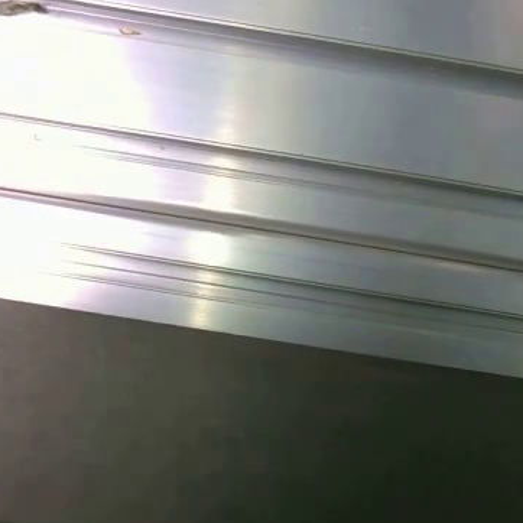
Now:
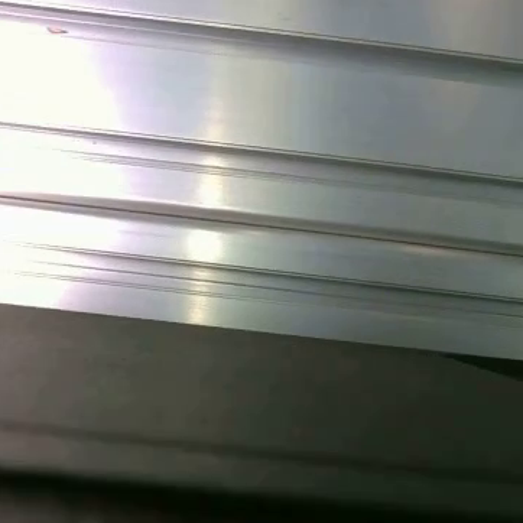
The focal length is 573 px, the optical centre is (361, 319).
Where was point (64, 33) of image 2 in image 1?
[134, 35]
